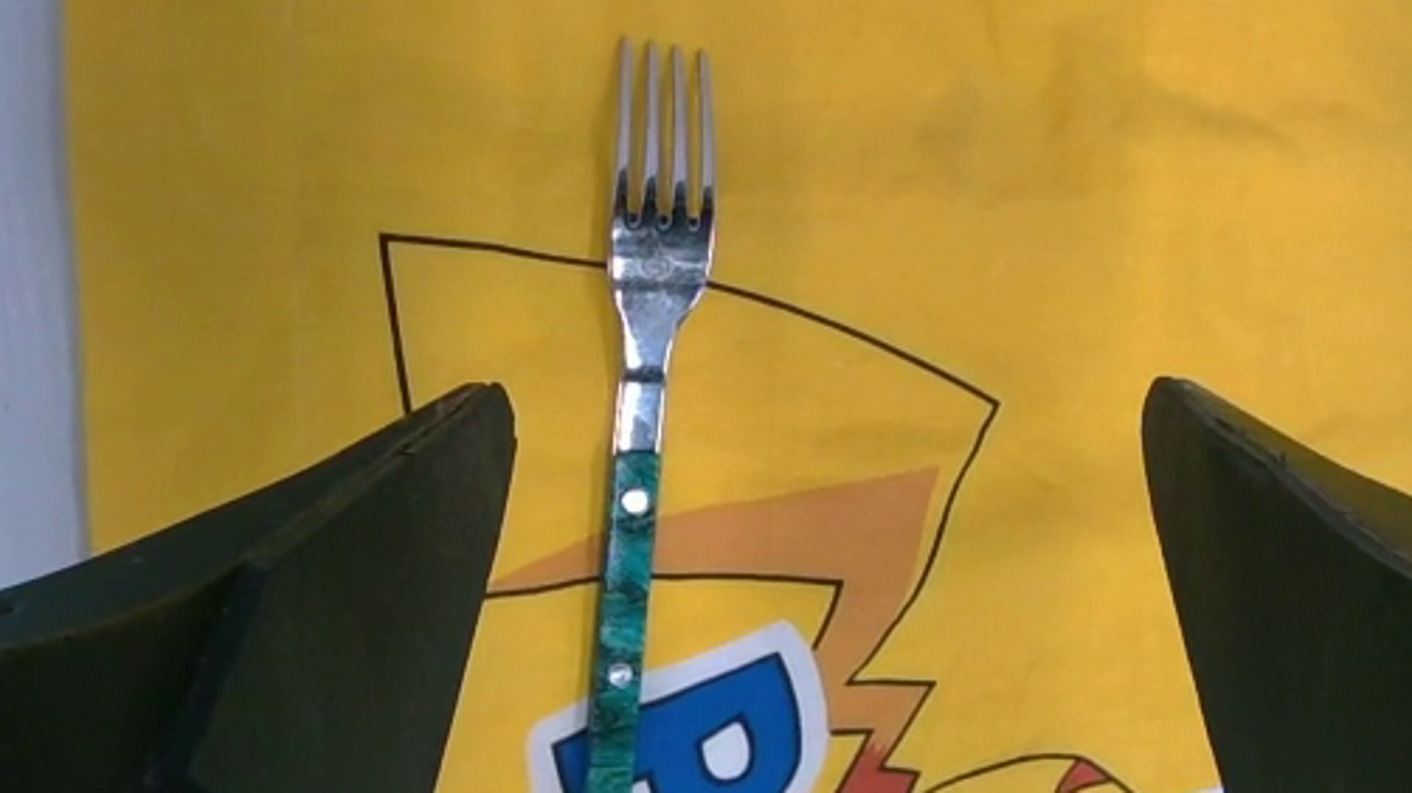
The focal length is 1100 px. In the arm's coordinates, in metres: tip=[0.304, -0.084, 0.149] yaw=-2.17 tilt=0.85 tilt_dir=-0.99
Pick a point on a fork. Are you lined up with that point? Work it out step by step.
Fork: at (662, 234)
Where the gripper would land if lowered straight down: (627, 297)
Offset right in the picture ≈ 0.008 m
Offset up in the picture ≈ 0.014 m
Picture right, in the arm's axes = (cos(yaw), sin(yaw)) = (cos(-2.17), sin(-2.17)) = (-0.564, -0.826)
Picture up, in the arm's axes = (-sin(yaw), cos(yaw)) = (0.826, -0.564)
Move = offset right · picture right + offset up · picture up = 0.008 · (-0.564, -0.826) + 0.014 · (0.826, -0.564) = (0.007, -0.015) m
Target = tip + move = (0.304, -0.084) + (0.007, -0.015) = (0.311, -0.099) m
Distance to move = √(0.007² + (-0.015)²) = 0.017 m
Lined up (within 0.02 m)? 0.017 < 0.02, so yes
